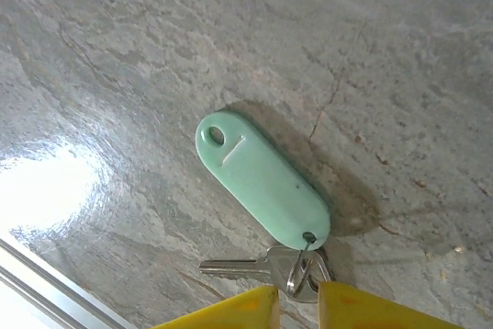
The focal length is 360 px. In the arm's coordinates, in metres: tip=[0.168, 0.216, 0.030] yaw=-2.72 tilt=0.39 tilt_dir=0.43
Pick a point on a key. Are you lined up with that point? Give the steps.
Key: at (270, 269)
Going straight down, the gripper lands at: (321, 257)
Error right in the picture: about -0.018 m
Error up in the picture: about -0.012 m
Picture right, in the arm's axes = (cos(yaw), sin(yaw)) = (cos(-2.72), sin(-2.72)) = (-0.912, -0.409)
Picture up, in the arm's axes = (-sin(yaw), cos(yaw)) = (0.409, -0.912)
Move = error right * picture right + error up * picture up = -0.018 * (-0.912, -0.409) + (-0.012) * (0.409, -0.912) = (0.012, 0.018) m
Target = tip + move = (0.168, 0.216) + (0.012, 0.018) = (0.180, 0.234) m
Distance to move = sqrt(0.012^2 + 0.018^2) = 0.022 m
Lined up (within 0.02 m)? 0.022 >= 0.02, so no
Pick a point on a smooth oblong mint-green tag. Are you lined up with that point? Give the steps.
Smooth oblong mint-green tag: at (235, 151)
Going straight down, the gripper lands at: (321, 257)
Error right in the picture: about -0.025 m
Error up in the picture: about 0.032 m
Picture right, in the arm's axes = (cos(yaw), sin(yaw)) = (cos(-2.72), sin(-2.72)) = (-0.912, -0.409)
Picture up, in the arm's axes = (-sin(yaw), cos(yaw)) = (0.409, -0.912)
Move = error right * picture right + error up * picture up = -0.025 * (-0.912, -0.409) + 0.032 * (0.409, -0.912) = (0.036, -0.019) m
Target = tip + move = (0.168, 0.216) + (0.036, -0.019) = (0.204, 0.197) m
Distance to move = sqrt(0.036^2 + (-0.019)^2) = 0.041 m
Lined up (within 0.02 m)? 0.041 >= 0.02, so no
